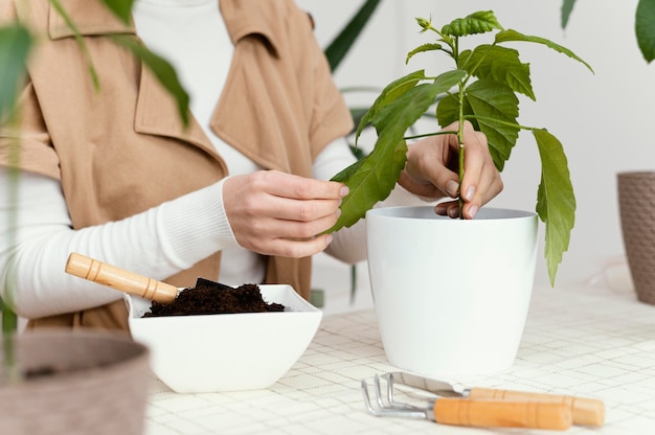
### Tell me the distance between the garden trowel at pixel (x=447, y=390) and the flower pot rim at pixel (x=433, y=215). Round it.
~1 ft.

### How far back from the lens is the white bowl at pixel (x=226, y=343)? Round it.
~4 ft.

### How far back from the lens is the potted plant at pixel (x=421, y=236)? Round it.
~4 ft.

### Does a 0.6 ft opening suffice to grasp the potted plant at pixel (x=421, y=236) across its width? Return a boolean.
False

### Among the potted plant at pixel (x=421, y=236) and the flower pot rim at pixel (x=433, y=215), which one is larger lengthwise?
The potted plant.

